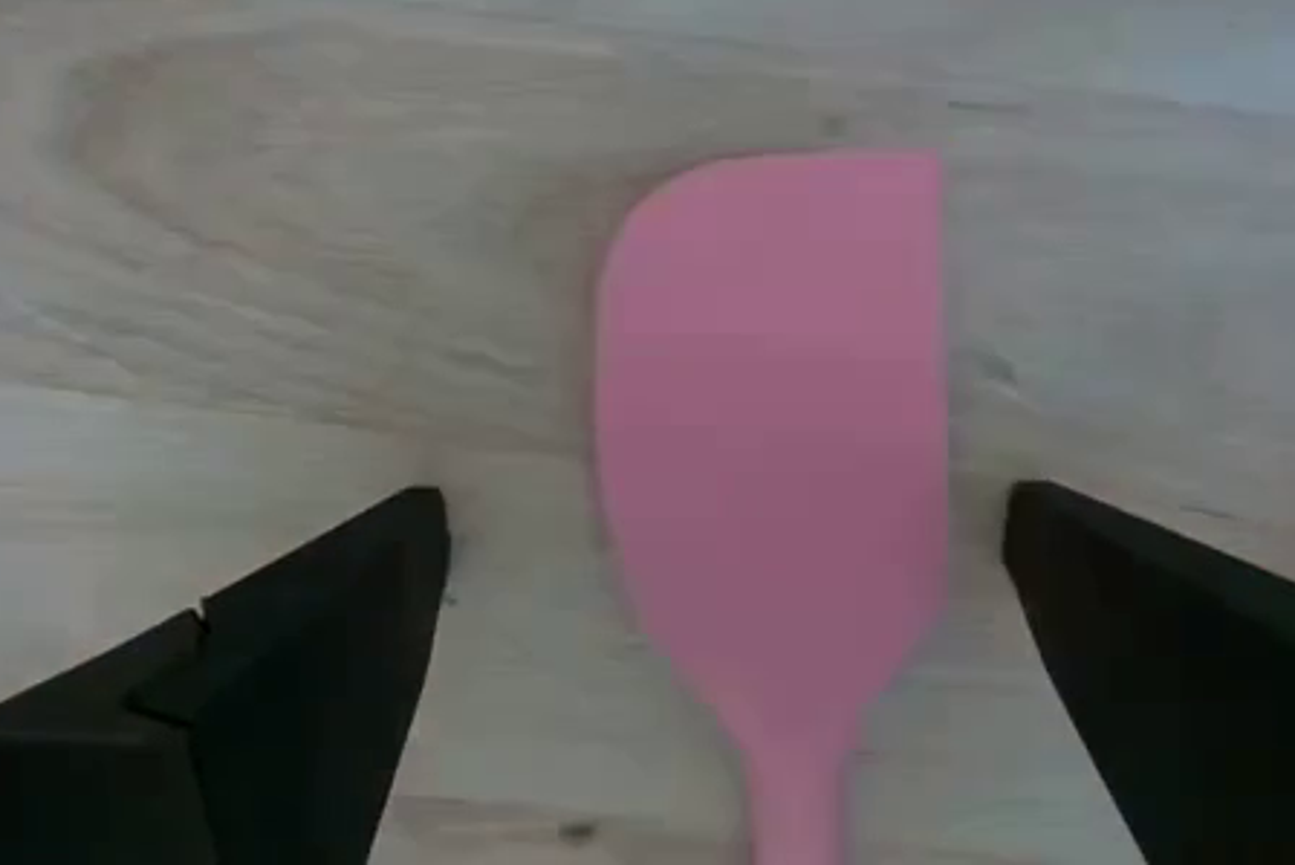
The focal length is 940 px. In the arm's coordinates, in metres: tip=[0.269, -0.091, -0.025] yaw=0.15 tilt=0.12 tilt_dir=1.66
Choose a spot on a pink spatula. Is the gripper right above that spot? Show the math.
Pink spatula: at (770, 449)
Spot straight below the gripper: (718, 517)
Offset right in the image ~ 0.004 m
Offset up in the image ~ 0.013 m
Image right, in the arm's axes = (cos(yaw), sin(yaw)) = (cos(0.15), sin(0.15)) = (0.989, 0.149)
Image up, in the arm's axes = (-sin(yaw), cos(yaw)) = (-0.149, 0.989)
Move = offset right * image right + offset up * image up = 0.004 * (0.989, 0.149) + 0.013 * (-0.149, 0.989) = (0.002, 0.013) m
New position = tip + move = (0.269, -0.091) + (0.002, 0.013) = (0.271, -0.078) m
Distance to move = sqrt(0.002**2 + 0.013**2) = 0.013 m
Lined up (within 0.02 m)? 0.013 < 0.02, so yes
